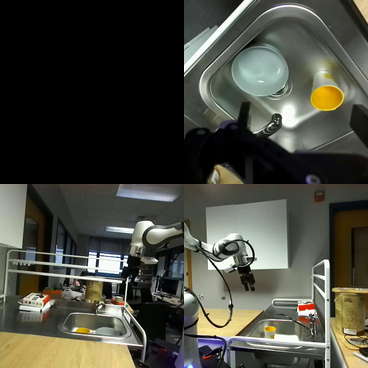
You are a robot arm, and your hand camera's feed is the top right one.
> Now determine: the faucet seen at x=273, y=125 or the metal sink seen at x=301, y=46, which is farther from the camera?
the metal sink
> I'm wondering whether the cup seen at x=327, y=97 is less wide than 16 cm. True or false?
true
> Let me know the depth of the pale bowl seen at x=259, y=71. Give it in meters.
0.639 m
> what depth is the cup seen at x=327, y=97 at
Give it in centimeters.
60.7 cm
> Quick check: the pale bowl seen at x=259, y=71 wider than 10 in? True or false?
false
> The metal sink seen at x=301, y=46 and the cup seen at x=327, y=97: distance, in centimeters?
18.6 cm
